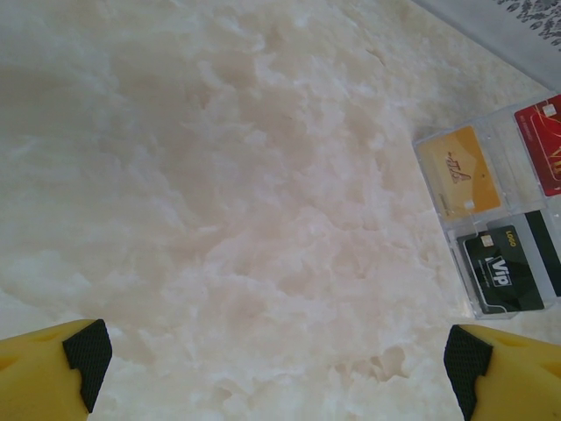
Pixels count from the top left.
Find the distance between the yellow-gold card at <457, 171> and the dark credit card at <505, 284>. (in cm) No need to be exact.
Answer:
12 cm
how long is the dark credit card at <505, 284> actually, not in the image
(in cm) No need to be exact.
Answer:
8 cm
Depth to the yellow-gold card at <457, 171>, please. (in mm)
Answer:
351 mm
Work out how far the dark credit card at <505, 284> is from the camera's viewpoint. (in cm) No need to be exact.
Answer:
34 cm
